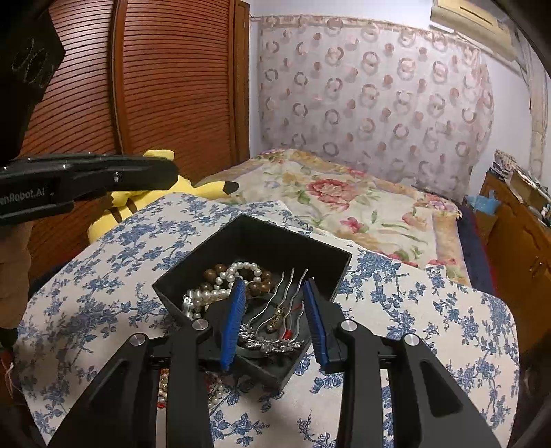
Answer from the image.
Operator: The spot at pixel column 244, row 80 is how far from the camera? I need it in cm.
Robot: ~158.2 centimeters.
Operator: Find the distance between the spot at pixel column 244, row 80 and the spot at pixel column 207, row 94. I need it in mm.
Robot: ~953 millimeters.
